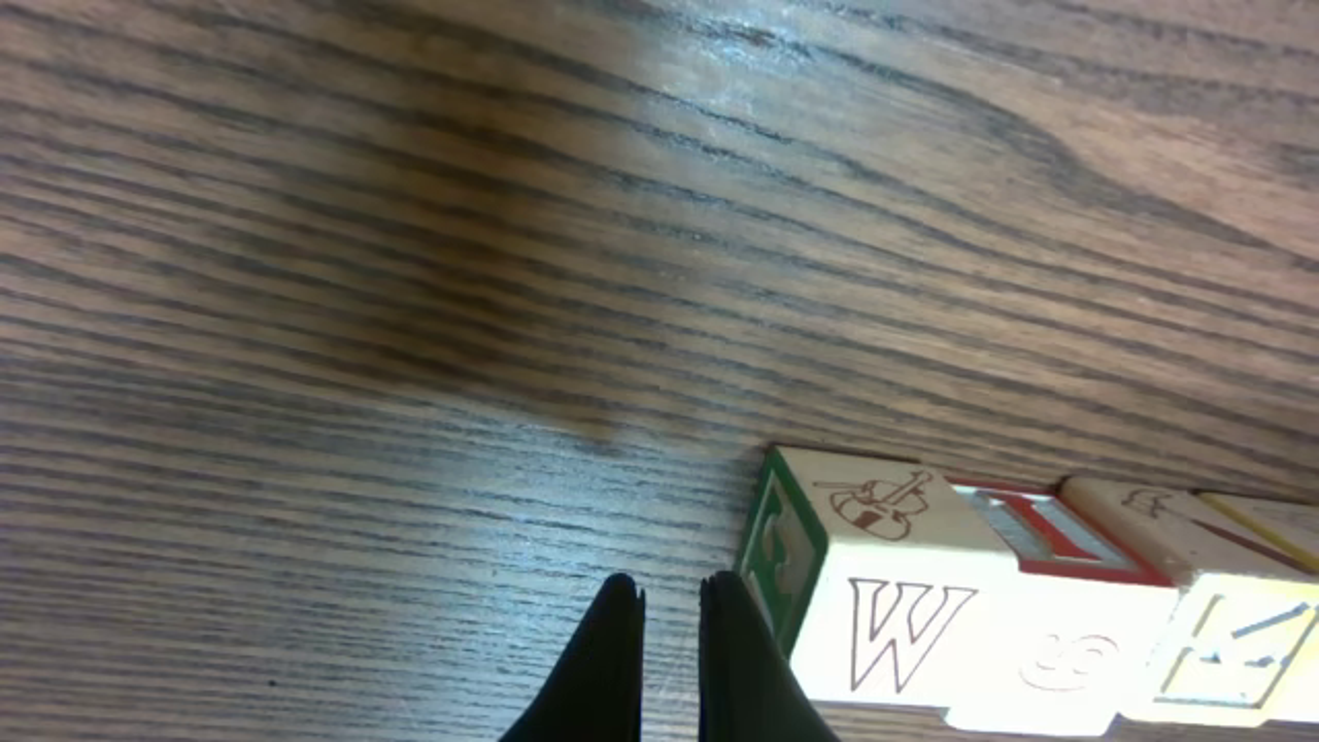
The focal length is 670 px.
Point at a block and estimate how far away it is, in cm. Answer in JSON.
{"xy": [876, 567], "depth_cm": 9.3}
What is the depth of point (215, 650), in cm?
11.8
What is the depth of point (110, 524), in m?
0.108
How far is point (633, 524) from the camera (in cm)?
12.0
